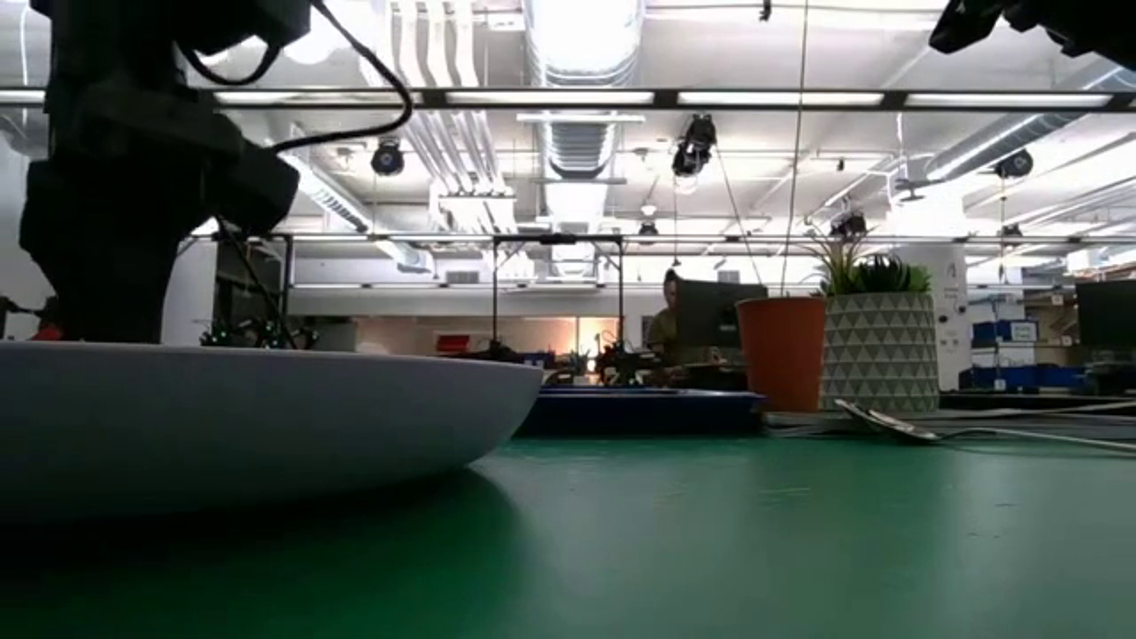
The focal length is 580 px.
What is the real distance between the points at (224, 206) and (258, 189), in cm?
3.2
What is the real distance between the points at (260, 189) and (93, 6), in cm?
10.8
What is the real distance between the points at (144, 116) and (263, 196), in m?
0.098
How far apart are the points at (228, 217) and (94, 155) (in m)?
0.081
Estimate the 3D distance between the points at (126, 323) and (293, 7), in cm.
17.2
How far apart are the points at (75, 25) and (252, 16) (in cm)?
8.8
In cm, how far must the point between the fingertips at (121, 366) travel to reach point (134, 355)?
2.3
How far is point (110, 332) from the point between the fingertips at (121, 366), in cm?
2.9
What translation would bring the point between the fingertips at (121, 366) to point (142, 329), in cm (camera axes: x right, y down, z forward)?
2.0, -1.8, -1.3
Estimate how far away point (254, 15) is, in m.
0.277
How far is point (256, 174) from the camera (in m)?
0.322
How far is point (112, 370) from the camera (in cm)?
29.1
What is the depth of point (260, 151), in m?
0.327
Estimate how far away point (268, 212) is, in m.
0.336
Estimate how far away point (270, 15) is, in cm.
27.9
